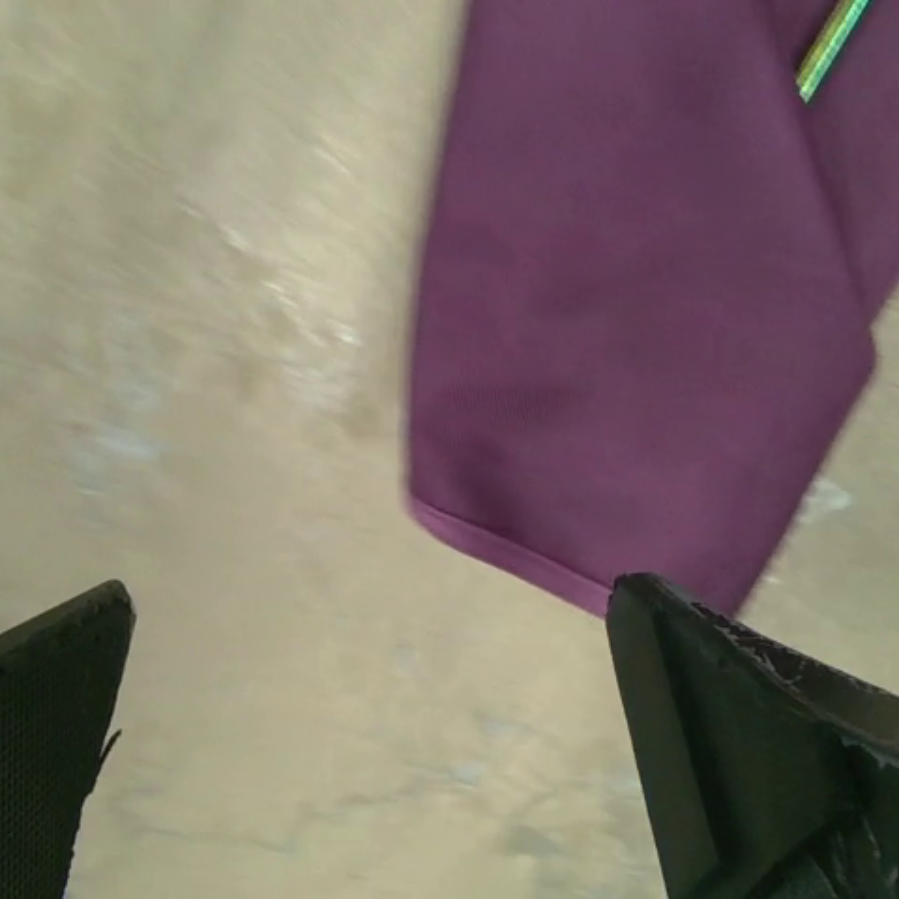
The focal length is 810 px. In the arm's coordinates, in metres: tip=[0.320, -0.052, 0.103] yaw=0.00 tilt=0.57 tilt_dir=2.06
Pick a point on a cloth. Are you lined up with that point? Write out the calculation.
Cloth: at (678, 220)
Spot straight below the gripper: (464, 477)
Gap right in the picture ≈ 0.046 m
Gap up in the picture ≈ 0.064 m
Picture right, in the arm's axes = (cos(yaw), sin(yaw)) = (cos(0.00), sin(0.00)) = (1.000, 0.000)
Picture up, in the arm's axes = (-sin(yaw), cos(yaw)) = (0.000, 1.000)
Move = gap right · picture right + gap up · picture up = 0.046 · (1.000, 0.000) + 0.064 · (0.000, 1.000) = (0.046, 0.064) m
New position = tip + move = (0.320, -0.052) + (0.046, 0.064) = (0.366, 0.012) m
Distance to move = √(0.046² + 0.064²) = 0.079 m
Lined up (within 0.02 m)? 0.079 ≥ 0.02, so no
